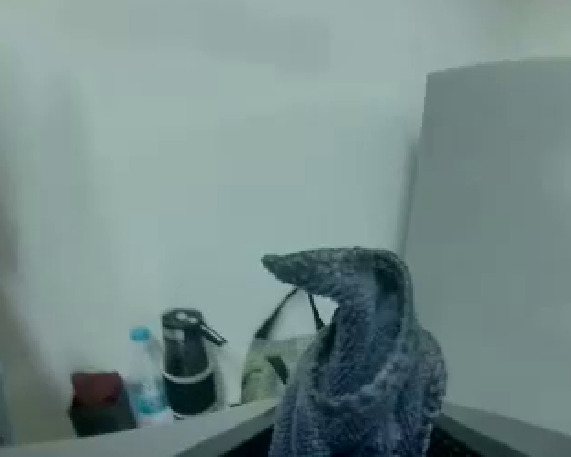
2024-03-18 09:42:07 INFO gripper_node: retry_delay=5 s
(1) Looking at this photo, what's the depth of the bunched dark-blue knit cloth near (x=353, y=408)?
Solution: roughly 6.3 cm
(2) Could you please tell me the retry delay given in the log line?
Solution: 5 s
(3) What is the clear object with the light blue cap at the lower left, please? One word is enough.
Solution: Bottle
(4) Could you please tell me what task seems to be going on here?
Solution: Handling a cloth
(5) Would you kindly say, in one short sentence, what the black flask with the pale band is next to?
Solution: It is next to a clear plastic bottle with a blue cap.
(6) Checking: how far is the spot at (x=331, y=386) from my camera right now?
Solution: roughly 7.0 cm
